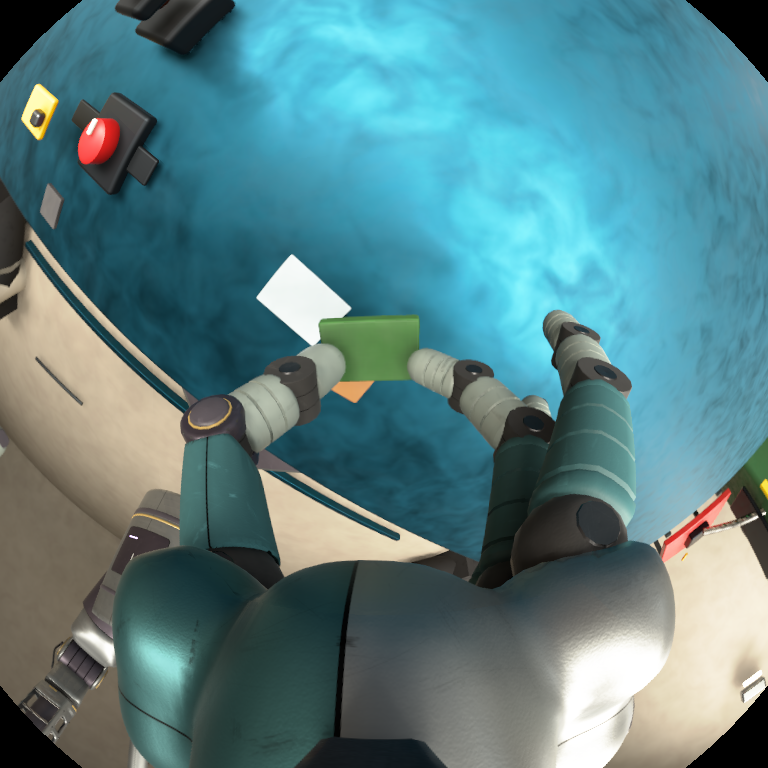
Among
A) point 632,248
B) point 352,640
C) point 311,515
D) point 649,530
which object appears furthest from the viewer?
point 311,515

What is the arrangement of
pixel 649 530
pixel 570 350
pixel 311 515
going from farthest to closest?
pixel 311 515 > pixel 649 530 > pixel 570 350

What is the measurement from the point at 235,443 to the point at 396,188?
0.23m

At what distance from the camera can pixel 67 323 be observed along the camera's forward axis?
1.09 metres

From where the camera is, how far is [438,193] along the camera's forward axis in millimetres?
219

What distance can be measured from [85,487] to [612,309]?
4907 mm

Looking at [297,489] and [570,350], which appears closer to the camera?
[570,350]

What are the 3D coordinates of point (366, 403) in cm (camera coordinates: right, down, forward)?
(-2.1, 2.3, 34.7)

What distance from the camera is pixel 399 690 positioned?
0.77 inches

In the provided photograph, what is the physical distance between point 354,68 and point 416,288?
22.7cm

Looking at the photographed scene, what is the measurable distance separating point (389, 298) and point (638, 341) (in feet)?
1.12

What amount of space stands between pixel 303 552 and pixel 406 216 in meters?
2.92

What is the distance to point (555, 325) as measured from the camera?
162mm

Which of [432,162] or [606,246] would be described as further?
[606,246]

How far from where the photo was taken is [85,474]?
2.08m

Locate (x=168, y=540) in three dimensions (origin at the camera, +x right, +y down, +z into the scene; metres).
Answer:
(-0.509, 0.370, 0.494)

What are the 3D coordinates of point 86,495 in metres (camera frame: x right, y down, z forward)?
(-4.229, 1.585, 2.416)

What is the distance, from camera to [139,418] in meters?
1.51

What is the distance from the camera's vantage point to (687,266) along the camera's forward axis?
8.80 inches

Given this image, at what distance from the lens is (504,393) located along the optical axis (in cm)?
15.1

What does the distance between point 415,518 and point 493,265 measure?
0.43 metres

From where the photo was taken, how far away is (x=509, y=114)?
169 mm

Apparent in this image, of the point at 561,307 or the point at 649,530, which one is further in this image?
the point at 649,530
